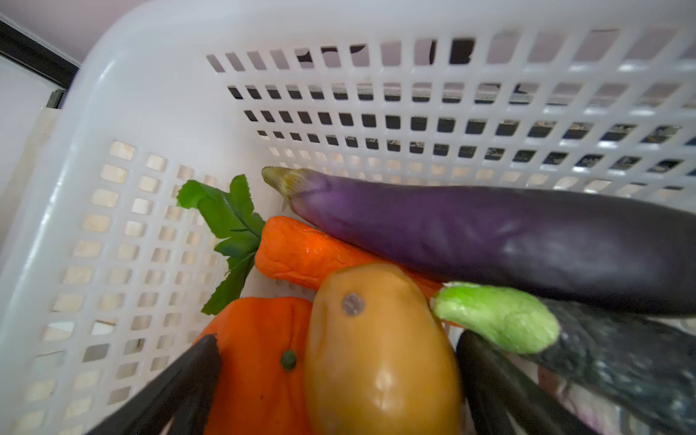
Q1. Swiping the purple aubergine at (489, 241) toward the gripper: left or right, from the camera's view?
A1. left

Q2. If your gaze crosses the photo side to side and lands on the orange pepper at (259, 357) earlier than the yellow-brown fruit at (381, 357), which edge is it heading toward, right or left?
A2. right

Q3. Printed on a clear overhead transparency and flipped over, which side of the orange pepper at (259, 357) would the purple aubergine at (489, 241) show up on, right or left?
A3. left

